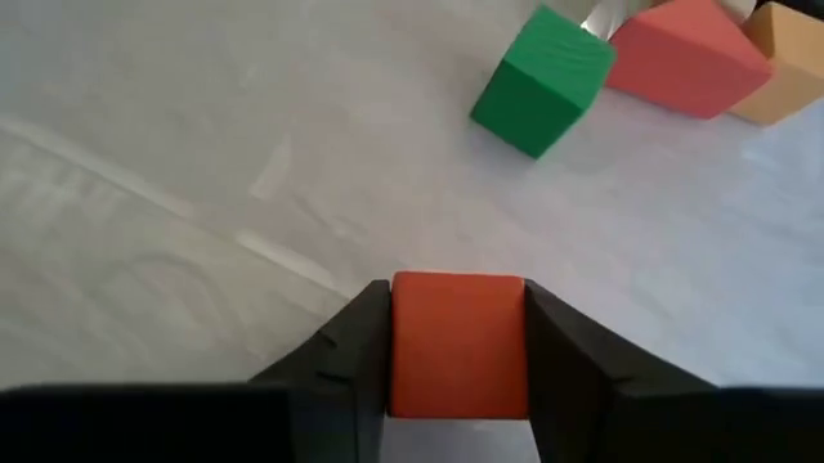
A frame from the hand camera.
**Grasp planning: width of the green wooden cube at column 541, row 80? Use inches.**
1.2 in

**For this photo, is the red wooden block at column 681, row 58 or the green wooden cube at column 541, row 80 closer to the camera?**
the green wooden cube

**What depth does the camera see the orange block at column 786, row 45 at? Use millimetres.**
152 mm

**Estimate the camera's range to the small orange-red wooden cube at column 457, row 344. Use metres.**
0.088 m

